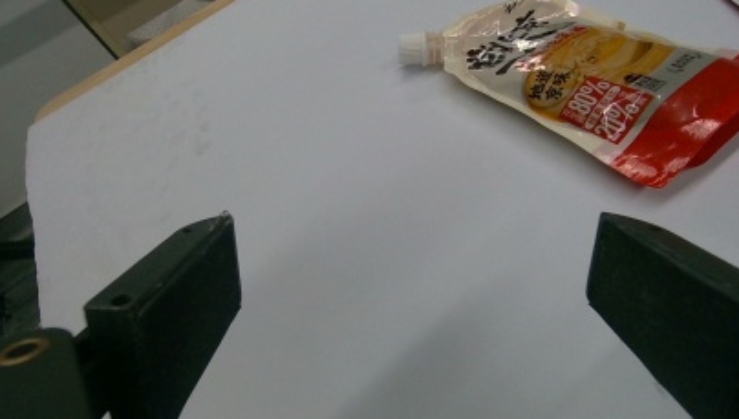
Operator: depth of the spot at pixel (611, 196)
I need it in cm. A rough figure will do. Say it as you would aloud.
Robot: Sixteen centimetres.
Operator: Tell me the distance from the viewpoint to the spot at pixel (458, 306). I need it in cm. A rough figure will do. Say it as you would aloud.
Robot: Sixteen centimetres.
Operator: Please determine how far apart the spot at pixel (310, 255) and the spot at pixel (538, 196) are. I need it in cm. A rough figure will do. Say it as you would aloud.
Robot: Eleven centimetres.
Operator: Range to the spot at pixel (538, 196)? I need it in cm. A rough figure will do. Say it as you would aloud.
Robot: Seventeen centimetres.
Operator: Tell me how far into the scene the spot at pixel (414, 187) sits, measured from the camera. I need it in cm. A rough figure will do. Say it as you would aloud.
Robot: Twenty centimetres.
